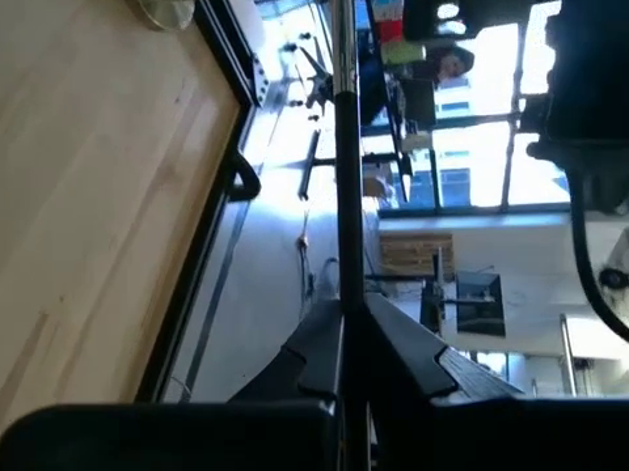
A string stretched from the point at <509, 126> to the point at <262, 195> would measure 3.0 m.
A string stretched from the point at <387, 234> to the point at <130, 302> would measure 5.4 m.
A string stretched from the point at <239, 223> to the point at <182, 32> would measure 1.9 m.
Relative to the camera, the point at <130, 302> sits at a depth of 0.4 m.
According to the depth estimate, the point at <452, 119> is 4.3 m from the camera.
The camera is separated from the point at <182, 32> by 0.5 m.
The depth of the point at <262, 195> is 2.6 m.
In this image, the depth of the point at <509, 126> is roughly 4.3 m.
